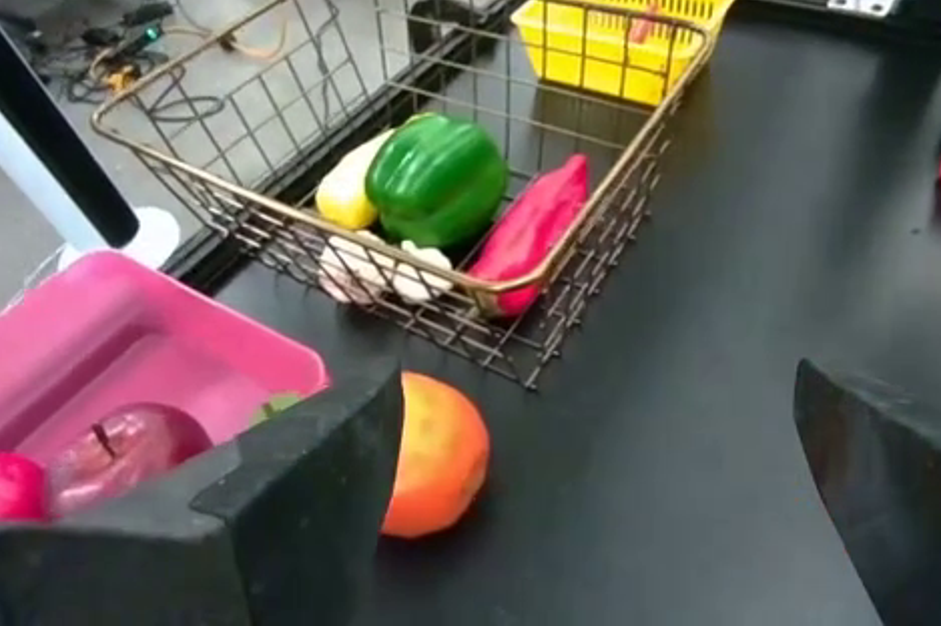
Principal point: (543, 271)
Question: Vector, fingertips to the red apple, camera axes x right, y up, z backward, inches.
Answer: (-7.0, -2.0, -6.4)

